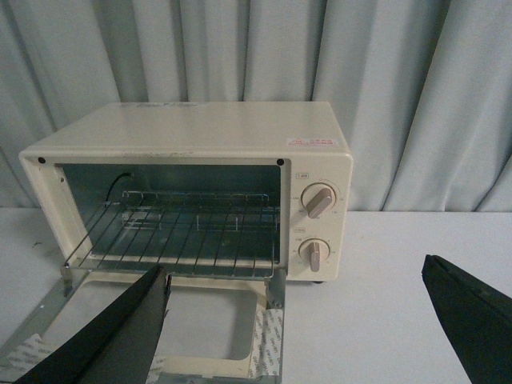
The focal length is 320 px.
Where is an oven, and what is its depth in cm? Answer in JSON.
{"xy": [226, 194], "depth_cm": 54.2}
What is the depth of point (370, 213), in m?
0.597
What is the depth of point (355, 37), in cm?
42.5
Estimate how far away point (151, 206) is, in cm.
54.2
